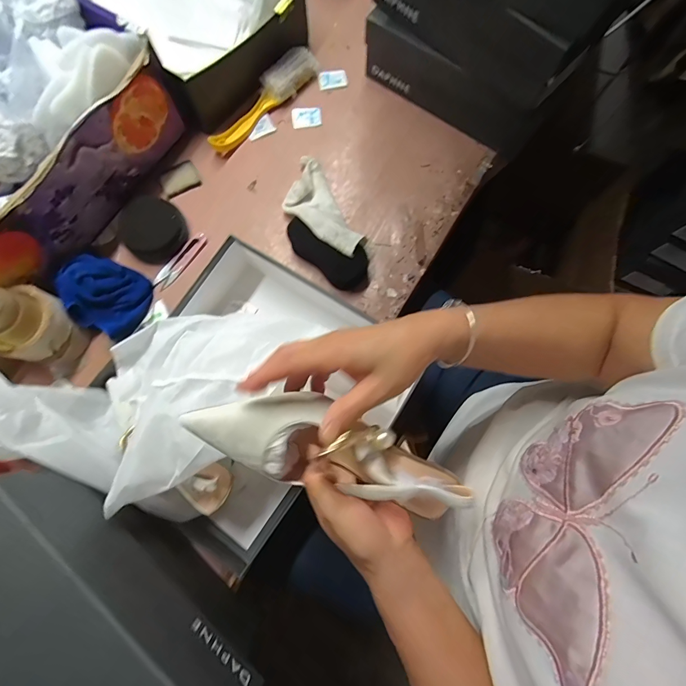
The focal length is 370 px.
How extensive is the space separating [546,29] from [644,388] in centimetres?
41.6

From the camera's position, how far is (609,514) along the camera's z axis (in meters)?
0.23

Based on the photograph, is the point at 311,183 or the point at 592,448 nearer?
the point at 592,448

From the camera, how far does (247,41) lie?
0.63 m

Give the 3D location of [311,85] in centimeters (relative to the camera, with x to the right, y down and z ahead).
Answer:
(-5.3, -43.9, 63.3)

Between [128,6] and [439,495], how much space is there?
86.6 cm

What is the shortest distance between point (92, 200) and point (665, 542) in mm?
684

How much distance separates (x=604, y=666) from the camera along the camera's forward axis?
196 millimetres

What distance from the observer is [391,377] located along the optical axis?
0.28 meters

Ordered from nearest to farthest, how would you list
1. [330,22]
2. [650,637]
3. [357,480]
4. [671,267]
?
1. [650,637]
2. [357,480]
3. [330,22]
4. [671,267]

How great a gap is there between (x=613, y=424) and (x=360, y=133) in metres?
0.55

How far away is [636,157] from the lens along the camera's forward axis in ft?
2.76

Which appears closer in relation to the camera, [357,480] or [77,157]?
[357,480]

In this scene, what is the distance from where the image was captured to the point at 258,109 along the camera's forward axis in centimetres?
60.6

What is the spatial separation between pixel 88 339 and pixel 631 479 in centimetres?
62.2

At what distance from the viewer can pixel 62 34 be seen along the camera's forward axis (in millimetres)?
421

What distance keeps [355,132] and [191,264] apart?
34.0cm

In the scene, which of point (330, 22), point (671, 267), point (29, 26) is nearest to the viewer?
point (29, 26)

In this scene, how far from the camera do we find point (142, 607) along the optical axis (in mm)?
323

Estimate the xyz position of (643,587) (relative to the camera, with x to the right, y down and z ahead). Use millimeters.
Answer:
(162, 132, 200)

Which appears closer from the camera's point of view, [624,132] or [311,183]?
[311,183]

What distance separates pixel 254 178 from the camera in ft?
1.93

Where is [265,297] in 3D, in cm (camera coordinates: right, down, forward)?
(-11.4, -6.7, 54.4)
